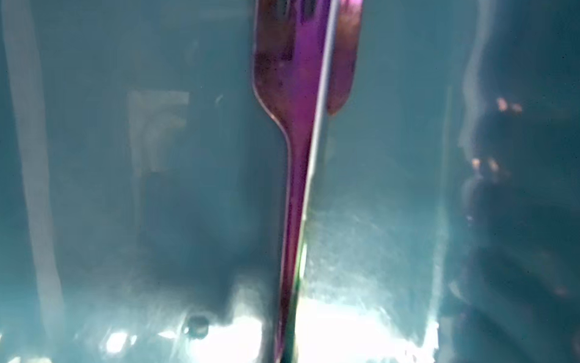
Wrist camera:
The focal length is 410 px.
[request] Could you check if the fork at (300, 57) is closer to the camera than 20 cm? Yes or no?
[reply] Yes
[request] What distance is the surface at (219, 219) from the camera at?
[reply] I'd estimate 10.2 cm.
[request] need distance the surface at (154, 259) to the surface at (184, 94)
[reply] Around 4.0 cm.
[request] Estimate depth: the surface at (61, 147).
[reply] It's roughly 9.1 cm from the lens.
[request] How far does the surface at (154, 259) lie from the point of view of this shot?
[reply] 10.2 cm.
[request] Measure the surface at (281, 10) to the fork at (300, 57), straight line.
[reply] That's roughly 1.0 cm.
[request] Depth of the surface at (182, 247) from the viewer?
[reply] Looks like 10.2 cm.
